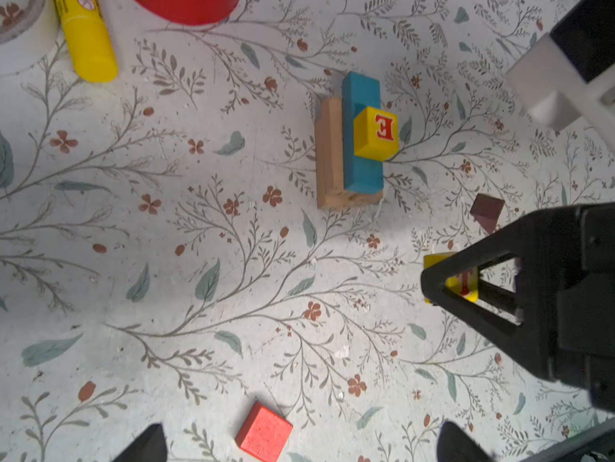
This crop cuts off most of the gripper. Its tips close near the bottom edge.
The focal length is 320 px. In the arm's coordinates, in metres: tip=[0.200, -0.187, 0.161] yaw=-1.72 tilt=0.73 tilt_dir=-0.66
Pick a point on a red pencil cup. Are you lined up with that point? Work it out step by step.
Red pencil cup: pixel (190, 1)
Spot straight below the gripper: (214, 368)
Error right in the picture ≈ -0.031 m
Error up in the picture ≈ 0.248 m
Picture right, in the arm's axes = (cos(yaw), sin(yaw)) = (cos(-1.72), sin(-1.72)) = (-0.149, -0.989)
Picture up, in the arm's axes = (-sin(yaw), cos(yaw)) = (0.989, -0.149)
Move = error right * picture right + error up * picture up = -0.031 * (-0.149, -0.989) + 0.248 * (0.989, -0.149) = (0.250, -0.006) m
Target = tip + move = (0.200, -0.187) + (0.250, -0.006) = (0.450, -0.193) m
Distance to move = sqrt(0.250^2 + (-0.006)^2) = 0.250 m
Lined up (within 0.02 m)? 0.250 >= 0.02, so no
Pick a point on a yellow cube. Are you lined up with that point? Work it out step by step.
Yellow cube: pixel (374, 122)
Spot straight below the gripper: (214, 368)
Error right in the picture ≈ 0.099 m
Error up in the picture ≈ 0.167 m
Picture right, in the arm's axes = (cos(yaw), sin(yaw)) = (cos(-1.72), sin(-1.72)) = (-0.149, -0.989)
Picture up, in the arm's axes = (-sin(yaw), cos(yaw)) = (0.989, -0.149)
Move = error right * picture right + error up * picture up = 0.099 * (-0.149, -0.989) + 0.167 * (0.989, -0.149) = (0.150, -0.123) m
Target = tip + move = (0.200, -0.187) + (0.150, -0.123) = (0.350, -0.310) m
Distance to move = sqrt(0.150^2 + (-0.123)^2) = 0.194 m
Lined up (within 0.02 m)? 0.194 >= 0.02, so no
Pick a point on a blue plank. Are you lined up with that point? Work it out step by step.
Blue plank: pixel (358, 85)
Spot straight below the gripper: (214, 368)
Error right in the picture ≈ 0.099 m
Error up in the picture ≈ 0.207 m
Picture right, in the arm's axes = (cos(yaw), sin(yaw)) = (cos(-1.72), sin(-1.72)) = (-0.149, -0.989)
Picture up, in the arm's axes = (-sin(yaw), cos(yaw)) = (0.989, -0.149)
Move = error right * picture right + error up * picture up = 0.099 * (-0.149, -0.989) + 0.207 * (0.989, -0.149) = (0.190, -0.129) m
Target = tip + move = (0.200, -0.187) + (0.190, -0.129) = (0.390, -0.316) m
Distance to move = sqrt(0.190^2 + (-0.129)^2) = 0.230 m
Lined up (within 0.02 m)? 0.230 >= 0.02, so no
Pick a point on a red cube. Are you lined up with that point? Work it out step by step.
Red cube: pixel (261, 439)
Spot straight below the gripper: (214, 368)
Error right in the picture ≈ 0.032 m
Error up in the picture ≈ -0.046 m
Picture right, in the arm's axes = (cos(yaw), sin(yaw)) = (cos(-1.72), sin(-1.72)) = (-0.149, -0.989)
Picture up, in the arm's axes = (-sin(yaw), cos(yaw)) = (0.989, -0.149)
Move = error right * picture right + error up * picture up = 0.032 * (-0.149, -0.989) + (-0.046) * (0.989, -0.149) = (-0.050, -0.025) m
Target = tip + move = (0.200, -0.187) + (-0.050, -0.025) = (0.150, -0.212) m
Distance to move = sqrt((-0.050)^2 + (-0.025)^2) = 0.056 m
Lined up (within 0.02 m)? 0.056 >= 0.02, so no
